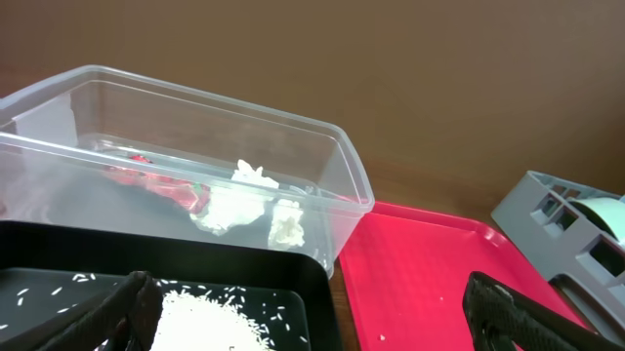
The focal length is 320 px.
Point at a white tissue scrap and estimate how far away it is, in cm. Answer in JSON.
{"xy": [287, 230], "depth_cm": 27.7}
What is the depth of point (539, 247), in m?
0.470
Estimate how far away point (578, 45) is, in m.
0.565
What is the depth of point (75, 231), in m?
0.236
